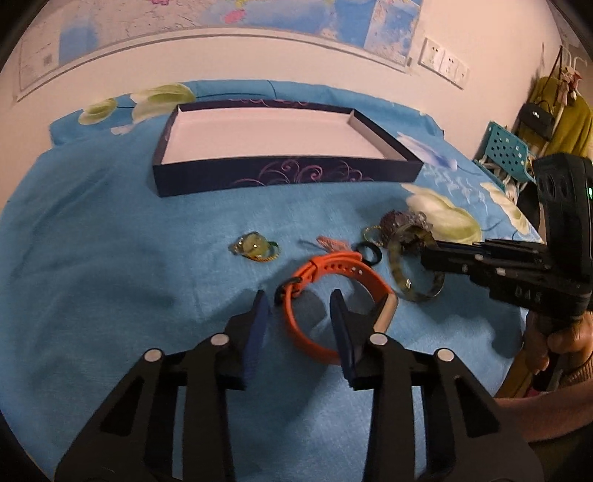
Work out which of pixel (317, 149) and pixel (104, 260) is closer to the camera.
A. pixel (317, 149)
B. pixel (104, 260)
B
Give me the depth of pixel (304, 379).
A. 21.6 cm
B. 46.3 cm
C. 4.7 cm
D. 10.1 cm
D
Of pixel (417, 102) and pixel (314, 61), is the latter farther from the camera?
A. No
B. Yes
A
What is the Euclidean distance between pixel (104, 260) and pixel (197, 119)?
A. 14.0 cm
B. 24.4 cm
C. 42.2 cm
B
Is pixel (305, 423) or is pixel (197, 119) the farther one from the camera?
A. pixel (197, 119)
B. pixel (305, 423)
A
